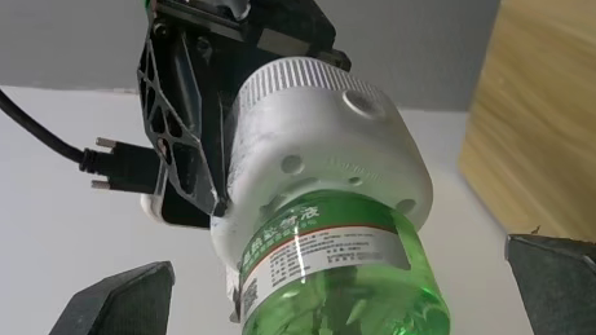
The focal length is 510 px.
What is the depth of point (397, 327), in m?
0.121
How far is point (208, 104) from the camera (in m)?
0.140
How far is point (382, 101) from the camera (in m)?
0.140
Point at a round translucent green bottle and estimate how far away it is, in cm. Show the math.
Pixel: (365, 294)
Endpoints: (241, 296), (440, 296)
Size in pixels = 440 − 241 = 199 px
Physical size ≈ 4.5 cm
Depth = focal length × physical size ÷ size in pixels = 510 × 4.5 ÷ 199 = 11.5 cm
